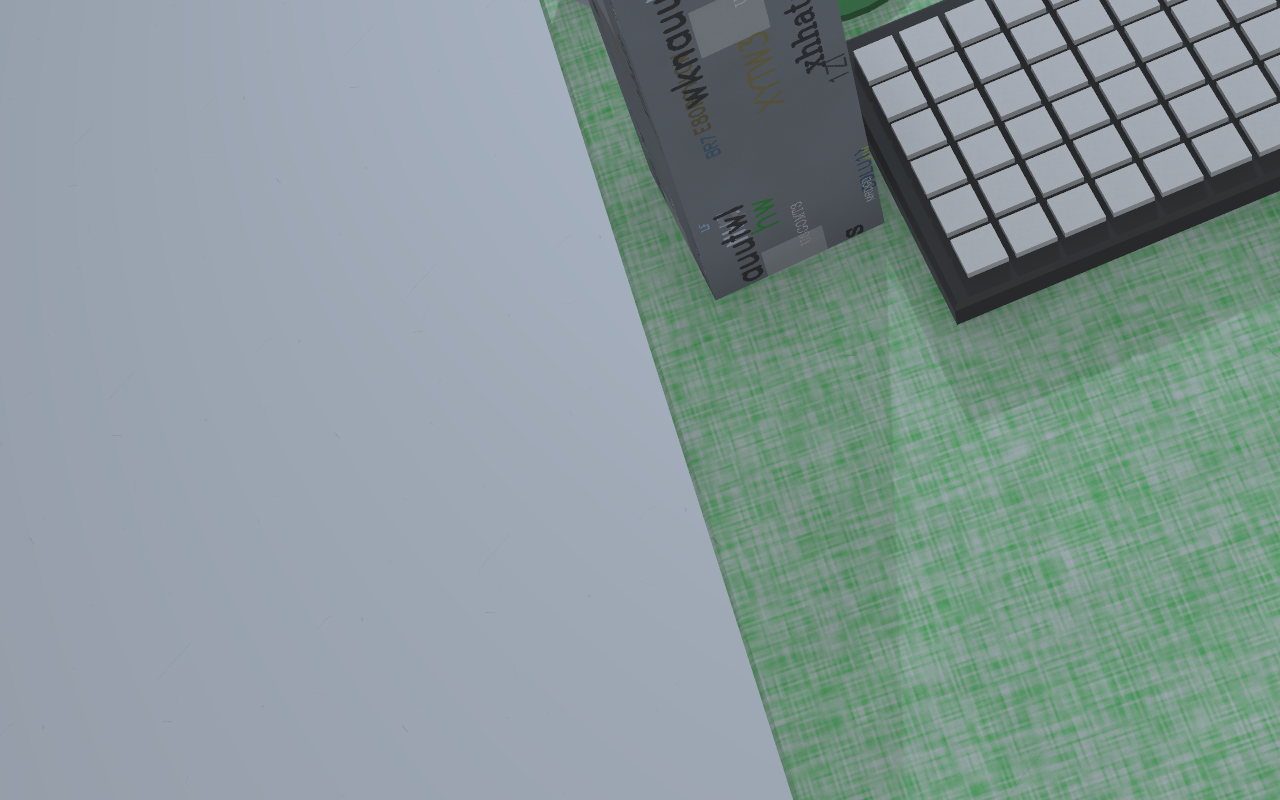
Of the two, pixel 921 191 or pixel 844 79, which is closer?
pixel 844 79

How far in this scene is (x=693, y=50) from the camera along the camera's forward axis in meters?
0.770

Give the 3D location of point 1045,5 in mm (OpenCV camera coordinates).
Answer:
(155, -151, 911)

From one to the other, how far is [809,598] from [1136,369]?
5.63 inches

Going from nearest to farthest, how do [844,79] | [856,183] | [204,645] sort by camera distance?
1. [844,79]
2. [856,183]
3. [204,645]

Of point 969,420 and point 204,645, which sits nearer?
point 969,420

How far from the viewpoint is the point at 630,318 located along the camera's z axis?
1616mm

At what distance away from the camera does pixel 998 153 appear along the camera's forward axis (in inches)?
34.68

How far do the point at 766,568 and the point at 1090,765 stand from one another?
13.3cm

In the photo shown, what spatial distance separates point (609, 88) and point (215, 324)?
789 mm

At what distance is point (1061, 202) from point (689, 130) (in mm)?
151

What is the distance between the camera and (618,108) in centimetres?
94.7

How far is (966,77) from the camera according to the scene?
0.899 meters

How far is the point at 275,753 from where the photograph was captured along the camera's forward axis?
1518mm

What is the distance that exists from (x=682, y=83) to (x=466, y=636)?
800 mm

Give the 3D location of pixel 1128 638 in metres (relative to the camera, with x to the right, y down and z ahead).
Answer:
(0.164, 0.080, 0.801)

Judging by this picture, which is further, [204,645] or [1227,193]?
[204,645]

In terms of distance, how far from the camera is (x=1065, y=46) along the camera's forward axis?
89.9 centimetres

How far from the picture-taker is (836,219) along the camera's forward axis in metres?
0.882

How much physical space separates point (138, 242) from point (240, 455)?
8.09 inches

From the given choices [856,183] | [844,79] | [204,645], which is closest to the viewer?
[844,79]

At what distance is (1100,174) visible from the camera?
2.858 feet

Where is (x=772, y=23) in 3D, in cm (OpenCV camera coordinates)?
(4.3, -12.2, 77.4)
